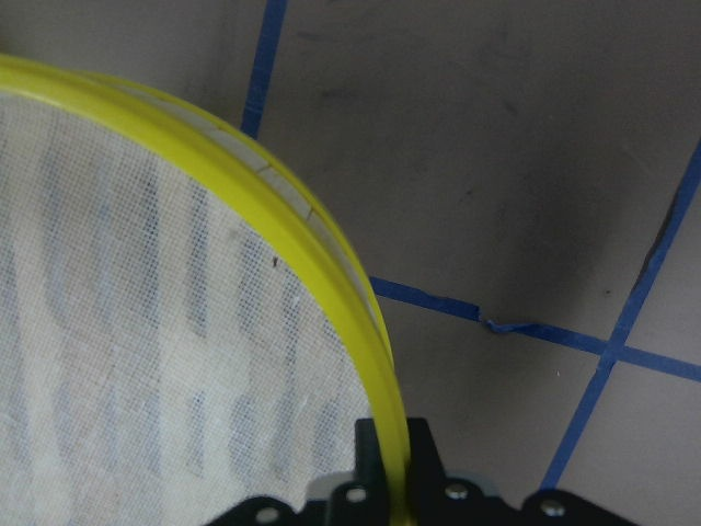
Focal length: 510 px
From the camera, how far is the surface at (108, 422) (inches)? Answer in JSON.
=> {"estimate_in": 6.8}
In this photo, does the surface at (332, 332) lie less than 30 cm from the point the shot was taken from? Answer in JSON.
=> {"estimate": true}
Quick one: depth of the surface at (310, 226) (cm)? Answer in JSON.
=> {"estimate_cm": 11.8}
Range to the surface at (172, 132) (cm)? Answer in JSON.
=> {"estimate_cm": 10.5}
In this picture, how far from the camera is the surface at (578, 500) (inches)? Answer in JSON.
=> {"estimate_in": 4.2}
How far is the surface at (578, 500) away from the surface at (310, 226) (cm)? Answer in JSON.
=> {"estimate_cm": 8.3}
